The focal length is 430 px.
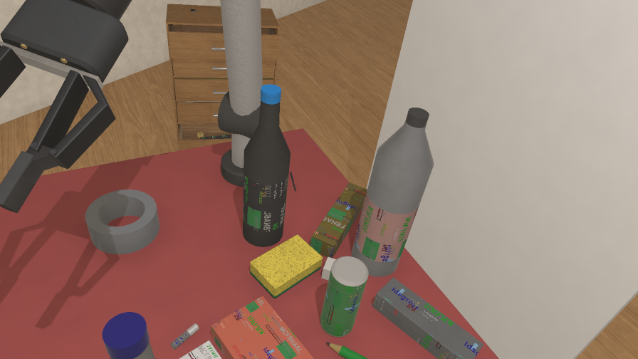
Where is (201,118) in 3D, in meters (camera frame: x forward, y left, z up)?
(2.440, 0.666, 0.344)

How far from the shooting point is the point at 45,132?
1.100 feet

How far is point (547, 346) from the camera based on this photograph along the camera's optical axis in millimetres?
923

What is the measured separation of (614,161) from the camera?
722 millimetres

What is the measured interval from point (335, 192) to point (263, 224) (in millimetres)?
232

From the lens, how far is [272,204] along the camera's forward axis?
731 mm

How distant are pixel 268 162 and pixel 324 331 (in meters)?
0.279

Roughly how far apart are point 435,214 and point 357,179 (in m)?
1.331

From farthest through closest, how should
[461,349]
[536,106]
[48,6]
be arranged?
[536,106] > [461,349] > [48,6]

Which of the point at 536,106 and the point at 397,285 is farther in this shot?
the point at 536,106

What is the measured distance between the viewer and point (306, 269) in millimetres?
731

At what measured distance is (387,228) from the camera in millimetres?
695

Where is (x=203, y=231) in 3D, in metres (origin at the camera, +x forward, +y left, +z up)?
(0.804, 0.215, -0.097)

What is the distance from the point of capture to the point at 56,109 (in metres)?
0.343

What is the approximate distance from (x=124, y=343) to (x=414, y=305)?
1.588ft

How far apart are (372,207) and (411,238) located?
62.2cm

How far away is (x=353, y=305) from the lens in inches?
24.38

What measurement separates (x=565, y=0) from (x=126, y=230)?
83.9 cm

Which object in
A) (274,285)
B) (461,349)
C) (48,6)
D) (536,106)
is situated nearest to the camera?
(48,6)

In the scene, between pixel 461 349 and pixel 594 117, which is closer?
pixel 461 349

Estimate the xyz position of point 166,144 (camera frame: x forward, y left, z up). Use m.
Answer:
(2.510, 0.883, 0.201)

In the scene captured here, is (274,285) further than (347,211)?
No

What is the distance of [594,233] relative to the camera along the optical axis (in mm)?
778
